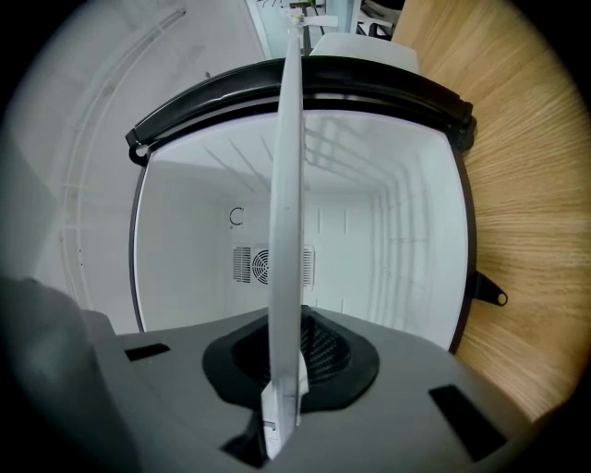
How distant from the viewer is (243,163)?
19.1cm

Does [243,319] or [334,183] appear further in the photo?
[334,183]

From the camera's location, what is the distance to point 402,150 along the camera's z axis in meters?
0.138

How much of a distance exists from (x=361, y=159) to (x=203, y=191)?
0.962ft

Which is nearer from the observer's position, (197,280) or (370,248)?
(197,280)

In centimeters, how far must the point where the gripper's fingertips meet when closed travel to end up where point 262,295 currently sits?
23.0

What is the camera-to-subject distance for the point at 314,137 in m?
0.142

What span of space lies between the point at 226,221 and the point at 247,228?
0.063m

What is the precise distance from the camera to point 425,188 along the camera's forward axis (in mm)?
147

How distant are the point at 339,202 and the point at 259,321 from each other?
0.923ft

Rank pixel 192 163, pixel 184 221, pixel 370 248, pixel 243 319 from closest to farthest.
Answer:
pixel 243 319 → pixel 192 163 → pixel 184 221 → pixel 370 248

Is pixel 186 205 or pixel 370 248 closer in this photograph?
pixel 186 205

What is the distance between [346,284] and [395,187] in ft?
0.729

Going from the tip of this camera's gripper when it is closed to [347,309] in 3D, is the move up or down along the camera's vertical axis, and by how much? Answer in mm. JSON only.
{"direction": "down", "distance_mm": 116}

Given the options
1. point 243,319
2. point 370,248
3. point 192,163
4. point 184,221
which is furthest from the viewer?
point 370,248

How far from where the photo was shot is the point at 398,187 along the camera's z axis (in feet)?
0.683

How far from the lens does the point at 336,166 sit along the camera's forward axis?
0.199 m

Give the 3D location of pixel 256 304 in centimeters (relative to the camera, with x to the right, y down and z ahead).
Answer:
(-9.9, 16.0, 30.8)

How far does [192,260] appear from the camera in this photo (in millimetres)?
232

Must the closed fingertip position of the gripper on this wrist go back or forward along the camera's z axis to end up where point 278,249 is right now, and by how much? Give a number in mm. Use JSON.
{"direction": "back", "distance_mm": 32}

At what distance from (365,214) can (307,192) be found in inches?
5.38

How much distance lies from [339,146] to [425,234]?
0.168 metres

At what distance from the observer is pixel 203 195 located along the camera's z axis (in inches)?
9.96

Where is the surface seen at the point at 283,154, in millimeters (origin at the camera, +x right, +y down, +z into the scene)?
(-9, -51, 78)

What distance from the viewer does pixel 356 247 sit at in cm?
29.5

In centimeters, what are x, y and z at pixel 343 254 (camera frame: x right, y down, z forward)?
(10.2, 3.8, 29.8)

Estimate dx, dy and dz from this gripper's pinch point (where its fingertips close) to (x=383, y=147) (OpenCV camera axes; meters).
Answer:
(0.115, -0.166, 0.035)
